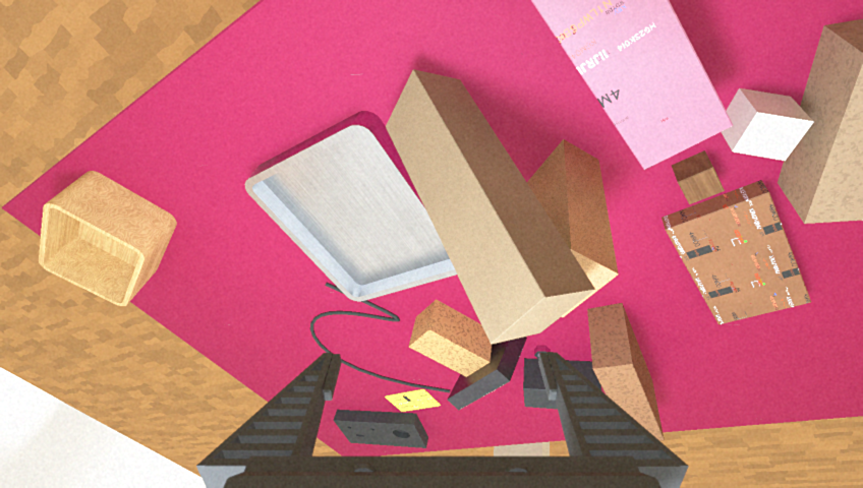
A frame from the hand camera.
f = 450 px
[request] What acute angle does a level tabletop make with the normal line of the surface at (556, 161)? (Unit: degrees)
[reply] around 0 degrees
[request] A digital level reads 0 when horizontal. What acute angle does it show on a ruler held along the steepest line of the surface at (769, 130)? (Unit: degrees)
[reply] around 0 degrees
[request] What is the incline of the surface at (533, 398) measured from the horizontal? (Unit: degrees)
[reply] around 0 degrees
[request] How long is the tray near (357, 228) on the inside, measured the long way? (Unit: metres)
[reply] around 0.190 meters
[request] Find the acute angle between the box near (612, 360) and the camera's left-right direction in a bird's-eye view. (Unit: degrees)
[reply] around 61 degrees
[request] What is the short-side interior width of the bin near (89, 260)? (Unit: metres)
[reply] around 0.103 meters
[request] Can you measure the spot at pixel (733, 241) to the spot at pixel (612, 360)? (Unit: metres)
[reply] around 0.171 meters
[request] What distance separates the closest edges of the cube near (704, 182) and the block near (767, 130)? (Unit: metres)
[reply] around 0.024 meters
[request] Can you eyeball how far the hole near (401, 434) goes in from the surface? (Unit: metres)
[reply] around 0.011 meters
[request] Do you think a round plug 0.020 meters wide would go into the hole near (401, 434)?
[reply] yes
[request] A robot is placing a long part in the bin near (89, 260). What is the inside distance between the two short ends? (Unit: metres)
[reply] around 0.140 meters
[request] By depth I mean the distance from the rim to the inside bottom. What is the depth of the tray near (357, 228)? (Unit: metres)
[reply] around 0.021 meters
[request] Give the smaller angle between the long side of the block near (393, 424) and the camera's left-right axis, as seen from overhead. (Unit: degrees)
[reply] around 14 degrees
